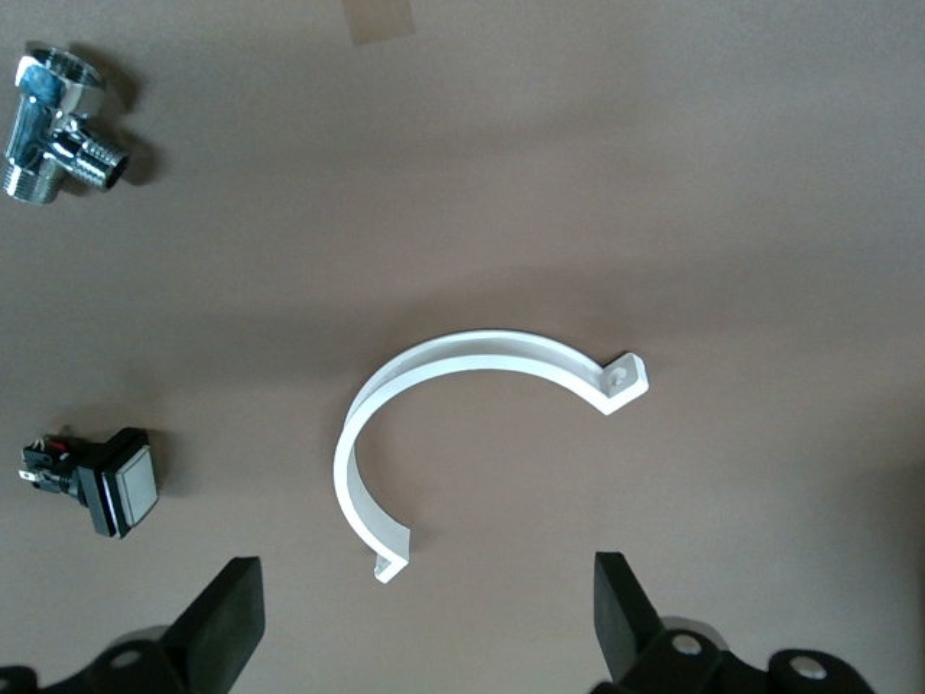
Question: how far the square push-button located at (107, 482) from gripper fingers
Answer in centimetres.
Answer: About 21 cm

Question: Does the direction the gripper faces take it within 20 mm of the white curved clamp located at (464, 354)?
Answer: No

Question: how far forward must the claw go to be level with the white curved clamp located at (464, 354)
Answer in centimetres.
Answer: About 10 cm

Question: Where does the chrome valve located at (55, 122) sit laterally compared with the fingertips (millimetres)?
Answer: 141 mm left

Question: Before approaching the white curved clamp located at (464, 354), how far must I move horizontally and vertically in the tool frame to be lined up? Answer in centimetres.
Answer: 1 cm right, 5 cm up

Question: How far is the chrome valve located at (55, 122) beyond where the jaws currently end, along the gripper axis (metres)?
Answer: About 0.05 m

